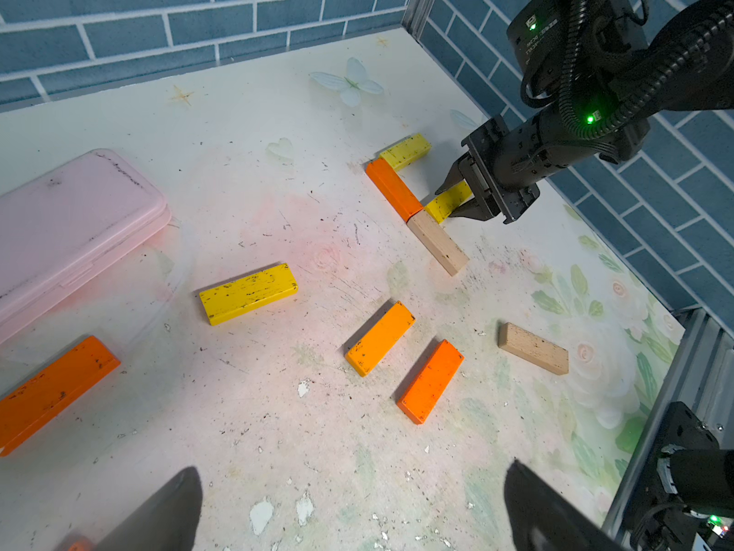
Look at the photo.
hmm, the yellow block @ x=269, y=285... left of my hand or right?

Left, no doubt.

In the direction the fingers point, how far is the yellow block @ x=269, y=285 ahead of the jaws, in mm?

215 mm or so.

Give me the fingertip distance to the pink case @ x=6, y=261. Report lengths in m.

About 0.316 m straight-line.

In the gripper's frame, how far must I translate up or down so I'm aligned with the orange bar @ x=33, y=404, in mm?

For the arm to point straight at the orange bar @ x=33, y=404, its up/down shift in the tool frame is 82 mm down.

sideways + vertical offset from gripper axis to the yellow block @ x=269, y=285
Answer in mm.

It's 84 mm left and 45 mm down in the gripper's frame.

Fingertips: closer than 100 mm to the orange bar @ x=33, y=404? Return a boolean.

False

